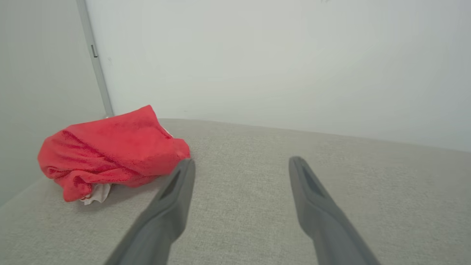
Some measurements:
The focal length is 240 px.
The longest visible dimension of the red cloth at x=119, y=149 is 15.2 centimeters.
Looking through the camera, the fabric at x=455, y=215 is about 27.6 centimeters away.
